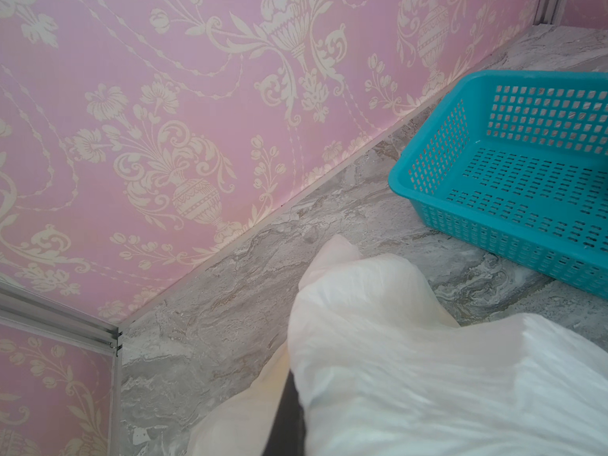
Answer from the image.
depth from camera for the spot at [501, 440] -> 0.064 metres
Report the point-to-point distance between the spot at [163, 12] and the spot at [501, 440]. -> 0.472 metres
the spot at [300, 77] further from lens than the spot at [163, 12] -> yes
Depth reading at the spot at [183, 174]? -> 0.465 metres
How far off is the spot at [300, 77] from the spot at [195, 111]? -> 0.186 metres
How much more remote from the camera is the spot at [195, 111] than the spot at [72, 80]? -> 0.083 metres
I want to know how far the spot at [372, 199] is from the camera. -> 0.498 metres
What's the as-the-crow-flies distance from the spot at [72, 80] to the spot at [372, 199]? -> 0.472 metres
